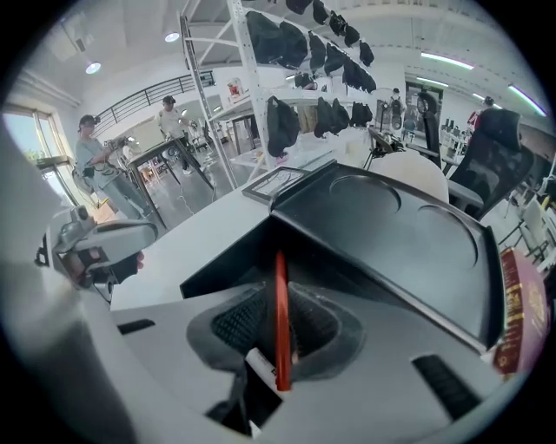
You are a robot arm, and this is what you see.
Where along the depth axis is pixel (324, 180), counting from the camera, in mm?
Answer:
161 mm
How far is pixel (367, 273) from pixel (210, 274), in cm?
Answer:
14.2 cm
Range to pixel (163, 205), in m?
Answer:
1.751 m
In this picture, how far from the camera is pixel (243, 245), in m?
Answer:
0.139 m
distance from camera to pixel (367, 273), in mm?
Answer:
79 mm
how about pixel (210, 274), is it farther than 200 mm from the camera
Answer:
no
